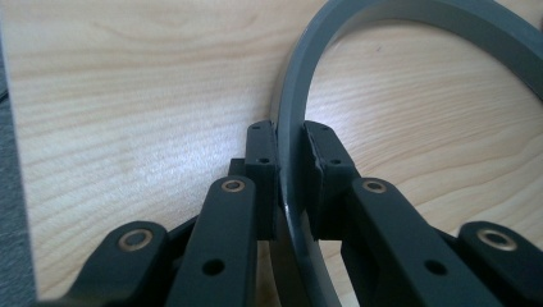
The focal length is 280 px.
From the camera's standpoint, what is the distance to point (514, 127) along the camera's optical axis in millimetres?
186

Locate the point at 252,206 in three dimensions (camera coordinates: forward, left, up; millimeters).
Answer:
(68, 4, -13)

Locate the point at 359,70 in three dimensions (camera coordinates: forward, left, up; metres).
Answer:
(0.159, -0.051, 0.047)

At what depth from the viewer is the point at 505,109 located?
0.19 meters

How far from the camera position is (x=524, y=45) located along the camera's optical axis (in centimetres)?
18.8

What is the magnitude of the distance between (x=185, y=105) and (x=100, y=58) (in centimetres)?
4.0

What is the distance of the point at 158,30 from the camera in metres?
0.13

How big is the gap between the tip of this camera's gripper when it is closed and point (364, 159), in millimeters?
48

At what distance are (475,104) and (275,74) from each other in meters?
0.14

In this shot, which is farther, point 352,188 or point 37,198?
point 37,198

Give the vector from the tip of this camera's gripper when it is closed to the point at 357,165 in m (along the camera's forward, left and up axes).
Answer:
(0.028, -0.034, 0.000)

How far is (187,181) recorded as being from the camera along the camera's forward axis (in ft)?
0.37

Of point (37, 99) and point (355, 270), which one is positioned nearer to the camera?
point (355, 270)

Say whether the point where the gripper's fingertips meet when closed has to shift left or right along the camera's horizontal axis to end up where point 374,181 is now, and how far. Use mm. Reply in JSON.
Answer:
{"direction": "right", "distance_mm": 19}

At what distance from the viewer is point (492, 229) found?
0.206 feet

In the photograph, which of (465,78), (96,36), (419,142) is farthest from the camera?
(465,78)

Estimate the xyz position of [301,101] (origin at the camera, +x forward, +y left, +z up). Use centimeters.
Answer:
(11.0, -1.2, 2.0)

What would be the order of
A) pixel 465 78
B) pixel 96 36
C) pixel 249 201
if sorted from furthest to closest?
pixel 465 78
pixel 96 36
pixel 249 201

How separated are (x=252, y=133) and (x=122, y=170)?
0.05m

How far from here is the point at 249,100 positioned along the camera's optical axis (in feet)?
0.44

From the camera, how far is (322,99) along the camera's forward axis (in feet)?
0.48

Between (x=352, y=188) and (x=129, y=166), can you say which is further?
(x=129, y=166)

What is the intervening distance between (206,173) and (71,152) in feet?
0.17

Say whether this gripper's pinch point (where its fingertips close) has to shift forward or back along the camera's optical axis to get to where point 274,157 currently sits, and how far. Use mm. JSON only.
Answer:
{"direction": "back", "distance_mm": 28}

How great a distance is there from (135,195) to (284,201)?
59 millimetres

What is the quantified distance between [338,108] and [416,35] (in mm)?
90

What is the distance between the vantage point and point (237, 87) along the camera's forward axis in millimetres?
133
